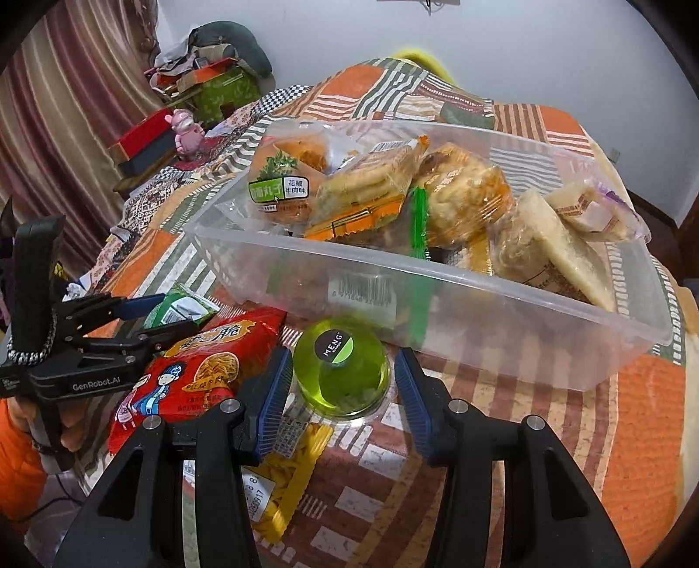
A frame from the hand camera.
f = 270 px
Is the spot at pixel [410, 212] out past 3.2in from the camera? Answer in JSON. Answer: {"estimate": true}
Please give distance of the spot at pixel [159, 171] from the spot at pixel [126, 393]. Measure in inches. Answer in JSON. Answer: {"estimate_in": 39.8}
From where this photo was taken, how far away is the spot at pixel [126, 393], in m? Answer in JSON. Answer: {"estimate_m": 0.109}
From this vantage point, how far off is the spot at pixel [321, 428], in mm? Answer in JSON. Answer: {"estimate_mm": 122}
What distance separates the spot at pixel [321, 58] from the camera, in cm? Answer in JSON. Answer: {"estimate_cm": 112.6}
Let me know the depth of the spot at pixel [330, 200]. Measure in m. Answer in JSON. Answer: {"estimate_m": 0.120}
